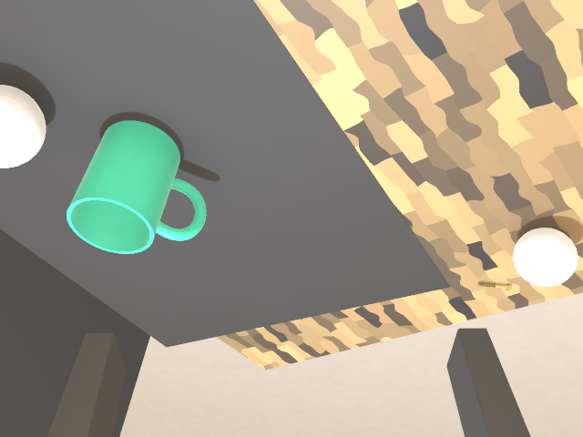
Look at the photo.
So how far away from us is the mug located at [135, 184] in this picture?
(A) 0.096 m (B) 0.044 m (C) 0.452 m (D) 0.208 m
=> (C) 0.452 m
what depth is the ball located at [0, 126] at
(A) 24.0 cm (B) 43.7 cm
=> (B) 43.7 cm
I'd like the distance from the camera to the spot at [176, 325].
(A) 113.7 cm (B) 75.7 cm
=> (B) 75.7 cm
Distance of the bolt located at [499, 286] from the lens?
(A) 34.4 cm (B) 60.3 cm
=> (B) 60.3 cm
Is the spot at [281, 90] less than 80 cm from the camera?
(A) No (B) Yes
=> (B) Yes
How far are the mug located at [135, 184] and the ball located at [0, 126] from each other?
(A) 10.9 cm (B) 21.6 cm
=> (A) 10.9 cm
